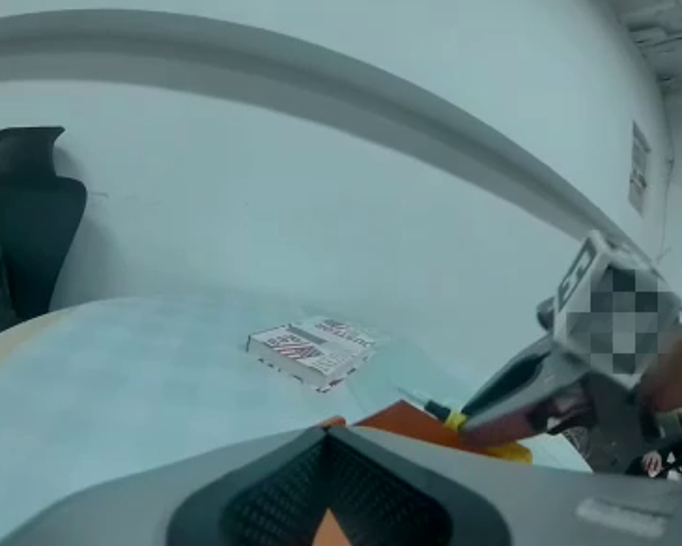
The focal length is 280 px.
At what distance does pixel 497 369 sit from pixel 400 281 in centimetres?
81.8

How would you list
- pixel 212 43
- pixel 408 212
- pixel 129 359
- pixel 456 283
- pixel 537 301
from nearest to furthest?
pixel 129 359, pixel 212 43, pixel 408 212, pixel 456 283, pixel 537 301

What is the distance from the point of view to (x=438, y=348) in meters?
1.164

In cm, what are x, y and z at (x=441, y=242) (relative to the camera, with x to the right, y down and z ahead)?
(38.9, -12.1, 106.9)

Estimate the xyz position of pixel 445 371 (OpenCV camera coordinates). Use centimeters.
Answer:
(25.2, 23.0, 63.3)

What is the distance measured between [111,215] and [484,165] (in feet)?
4.455

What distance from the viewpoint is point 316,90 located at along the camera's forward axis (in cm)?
81.9

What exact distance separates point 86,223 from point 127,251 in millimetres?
160

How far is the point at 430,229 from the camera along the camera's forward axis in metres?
1.041

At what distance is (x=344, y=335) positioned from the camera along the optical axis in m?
0.611

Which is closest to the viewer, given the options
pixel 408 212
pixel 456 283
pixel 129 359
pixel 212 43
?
pixel 129 359

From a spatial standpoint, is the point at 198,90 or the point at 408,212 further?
the point at 408,212

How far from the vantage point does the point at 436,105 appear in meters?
0.850

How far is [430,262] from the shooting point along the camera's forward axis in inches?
42.01

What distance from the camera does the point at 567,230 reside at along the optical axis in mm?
1350

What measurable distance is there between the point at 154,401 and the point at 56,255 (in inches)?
22.38

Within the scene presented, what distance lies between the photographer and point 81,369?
11.25 inches

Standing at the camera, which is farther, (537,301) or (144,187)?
(537,301)

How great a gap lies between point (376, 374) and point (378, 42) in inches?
34.80

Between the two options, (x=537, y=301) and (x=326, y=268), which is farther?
(x=537, y=301)

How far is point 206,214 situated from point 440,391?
76.9 centimetres

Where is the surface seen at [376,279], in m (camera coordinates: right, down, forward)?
(0.126, 0.023, 1.000)

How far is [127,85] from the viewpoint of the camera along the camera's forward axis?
624mm
